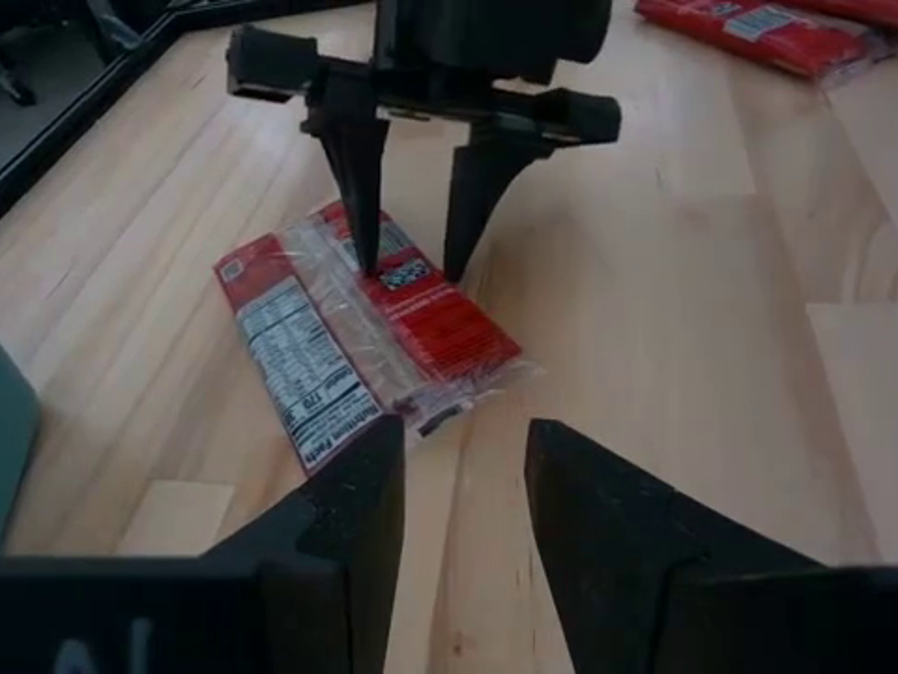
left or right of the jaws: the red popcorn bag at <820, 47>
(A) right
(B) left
(A)
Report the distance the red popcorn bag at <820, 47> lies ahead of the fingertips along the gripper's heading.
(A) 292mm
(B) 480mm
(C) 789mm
(A)
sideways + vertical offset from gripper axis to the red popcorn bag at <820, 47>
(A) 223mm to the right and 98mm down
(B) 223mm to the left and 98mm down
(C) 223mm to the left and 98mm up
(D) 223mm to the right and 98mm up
(D)
